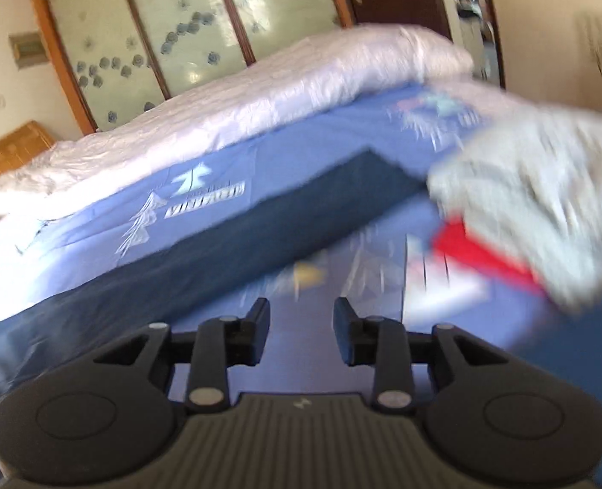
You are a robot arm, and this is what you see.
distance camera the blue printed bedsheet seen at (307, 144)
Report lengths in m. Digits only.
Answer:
0.572
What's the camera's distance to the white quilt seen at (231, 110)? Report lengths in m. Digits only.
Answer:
0.711
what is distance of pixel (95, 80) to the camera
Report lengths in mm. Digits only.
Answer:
1704
